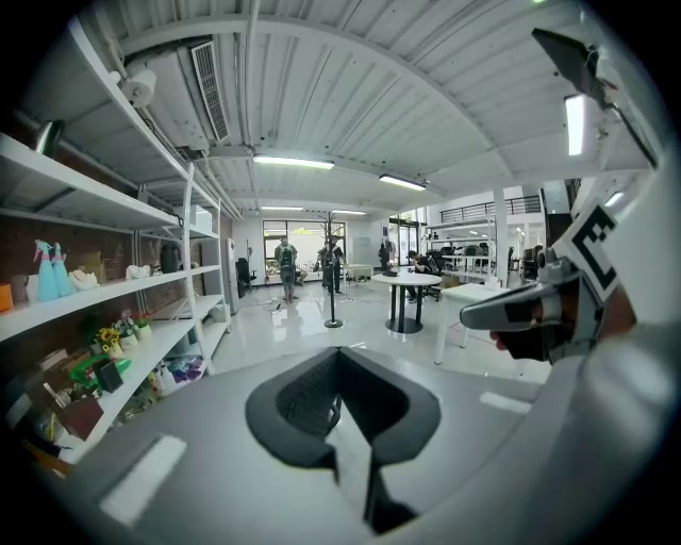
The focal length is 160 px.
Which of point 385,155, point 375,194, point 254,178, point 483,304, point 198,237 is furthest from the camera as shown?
point 375,194

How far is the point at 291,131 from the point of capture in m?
1.820

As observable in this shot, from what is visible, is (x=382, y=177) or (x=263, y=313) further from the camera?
(x=263, y=313)

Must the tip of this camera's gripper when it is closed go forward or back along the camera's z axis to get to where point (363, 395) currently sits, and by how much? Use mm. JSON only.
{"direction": "back", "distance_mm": 35}

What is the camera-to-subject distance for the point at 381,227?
5.671m

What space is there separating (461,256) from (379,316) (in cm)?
244.8

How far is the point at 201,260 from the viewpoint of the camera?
255.1 centimetres

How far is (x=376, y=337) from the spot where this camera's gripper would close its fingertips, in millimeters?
2103

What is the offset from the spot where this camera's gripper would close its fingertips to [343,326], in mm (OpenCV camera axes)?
(56, 777, 2283)

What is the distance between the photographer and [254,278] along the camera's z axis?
532.1 centimetres

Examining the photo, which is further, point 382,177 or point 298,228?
point 298,228

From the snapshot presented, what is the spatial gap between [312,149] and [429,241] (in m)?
3.671

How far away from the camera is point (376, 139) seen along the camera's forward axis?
208.1cm

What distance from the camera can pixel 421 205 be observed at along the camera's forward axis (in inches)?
188.83

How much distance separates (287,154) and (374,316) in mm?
3121

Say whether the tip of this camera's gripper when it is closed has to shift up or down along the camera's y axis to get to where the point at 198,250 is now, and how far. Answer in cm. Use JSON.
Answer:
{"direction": "up", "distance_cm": 46.2}

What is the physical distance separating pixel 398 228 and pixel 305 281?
4.046m

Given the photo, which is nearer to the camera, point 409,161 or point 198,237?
point 198,237

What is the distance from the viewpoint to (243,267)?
499.5cm

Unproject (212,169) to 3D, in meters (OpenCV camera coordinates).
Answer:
(-2.482, -2.014, 2.342)

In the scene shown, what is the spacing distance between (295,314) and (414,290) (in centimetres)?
258.8

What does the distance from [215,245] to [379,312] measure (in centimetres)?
334.7

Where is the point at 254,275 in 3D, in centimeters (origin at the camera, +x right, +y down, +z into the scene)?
(-303.5, 10.3, 540.9)

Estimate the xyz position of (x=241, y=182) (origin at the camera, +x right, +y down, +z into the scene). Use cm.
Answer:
(-232.3, -213.4, 317.7)

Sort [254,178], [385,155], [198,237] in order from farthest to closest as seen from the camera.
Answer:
[254,178] > [385,155] > [198,237]

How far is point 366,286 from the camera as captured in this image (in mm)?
5296

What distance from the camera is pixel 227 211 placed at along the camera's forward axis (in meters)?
3.987
